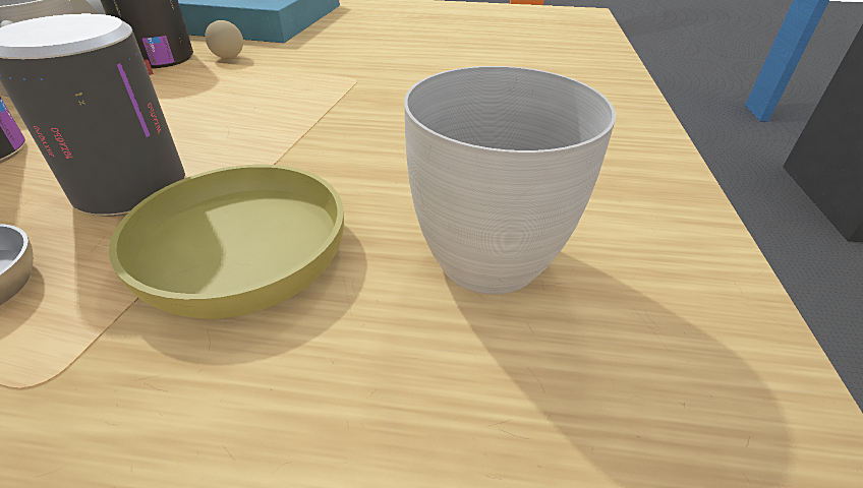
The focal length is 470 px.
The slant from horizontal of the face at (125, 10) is 90°.
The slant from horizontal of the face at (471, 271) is 71°.
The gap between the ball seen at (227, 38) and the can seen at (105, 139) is 9 inches.
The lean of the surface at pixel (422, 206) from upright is 8°.
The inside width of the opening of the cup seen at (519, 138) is 4 inches.
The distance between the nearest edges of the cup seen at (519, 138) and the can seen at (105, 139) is 7 inches.
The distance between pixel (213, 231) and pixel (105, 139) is 3 inches.
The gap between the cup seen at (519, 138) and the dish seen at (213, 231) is 2 inches.
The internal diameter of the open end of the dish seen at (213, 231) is 5 inches.
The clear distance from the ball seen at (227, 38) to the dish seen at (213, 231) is 11 inches.
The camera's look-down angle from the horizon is 40°.
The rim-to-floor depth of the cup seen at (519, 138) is 4 inches.
